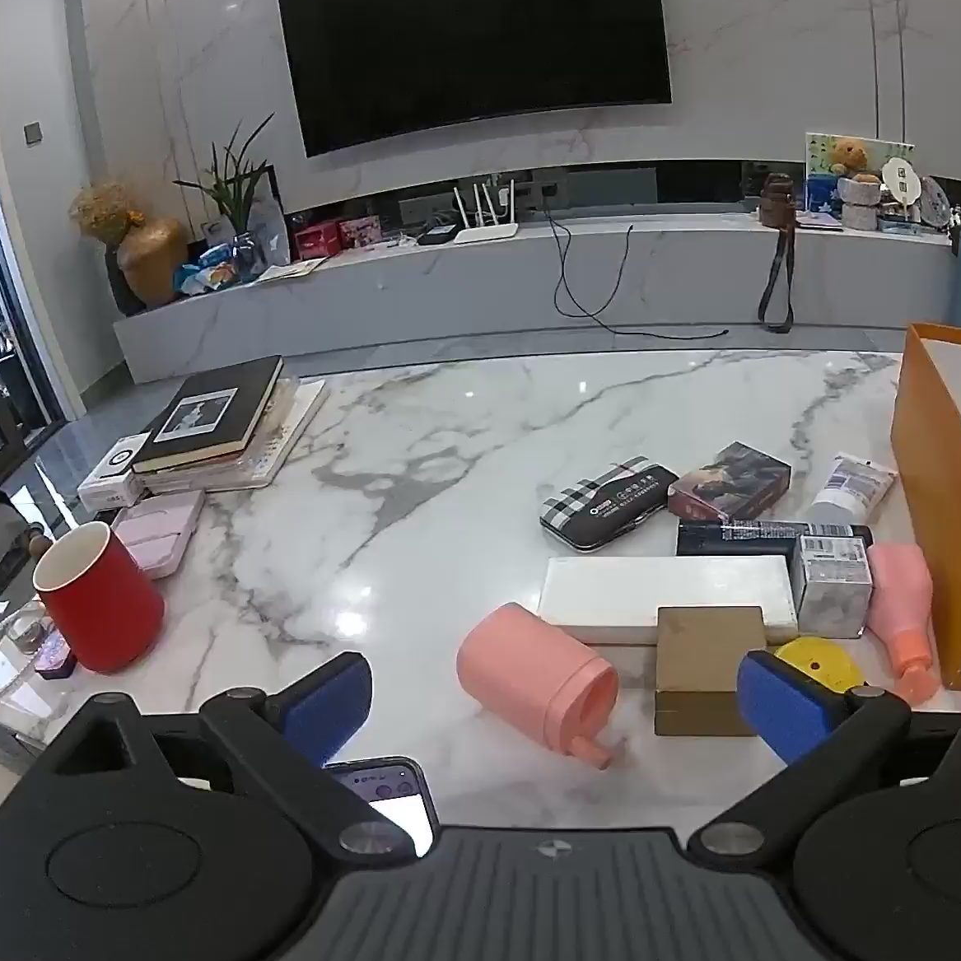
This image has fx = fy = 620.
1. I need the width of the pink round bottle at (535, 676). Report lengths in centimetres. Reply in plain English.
The pink round bottle at (535, 676) is roughly 5.6 centimetres across.
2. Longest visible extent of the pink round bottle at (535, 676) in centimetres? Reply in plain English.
The longest side of the pink round bottle at (535, 676) is approximately 8.7 centimetres.
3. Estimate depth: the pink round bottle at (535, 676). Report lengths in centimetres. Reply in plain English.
The range from the camera to the pink round bottle at (535, 676) is 29.8 centimetres.
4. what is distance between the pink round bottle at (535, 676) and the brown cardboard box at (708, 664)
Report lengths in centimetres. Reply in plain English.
Measured in 3D, the distance from the pink round bottle at (535, 676) to the brown cardboard box at (708, 664) is 8.6 centimetres.
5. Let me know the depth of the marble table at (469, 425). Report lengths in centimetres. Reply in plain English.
The image puts the marble table at (469, 425) at a depth of 61.2 centimetres.
